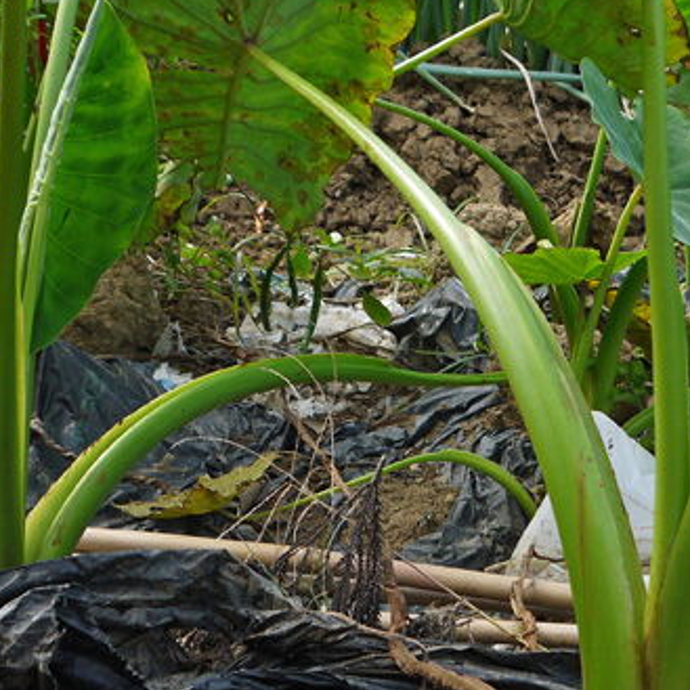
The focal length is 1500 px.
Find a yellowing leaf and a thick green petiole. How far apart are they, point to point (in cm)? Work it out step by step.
Yellowing leaf: pixel (206, 496), depth: about 140.4 cm
Thick green petiole: pixel (558, 462), depth: about 91.9 cm
Difference across the image: about 31.8 cm
Depth difference = 140.4 - 91.9 = 48.5 cm
Total distance = sqrt(difference across the image^2 + depth difference^2) = sqrt(31.8^2 + 48.5^2) = 58.0 cm
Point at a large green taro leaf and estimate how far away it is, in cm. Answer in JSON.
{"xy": [238, 1], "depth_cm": 135.8}
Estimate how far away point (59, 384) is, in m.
1.58
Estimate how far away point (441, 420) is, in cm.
170.7
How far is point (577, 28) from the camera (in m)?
1.44
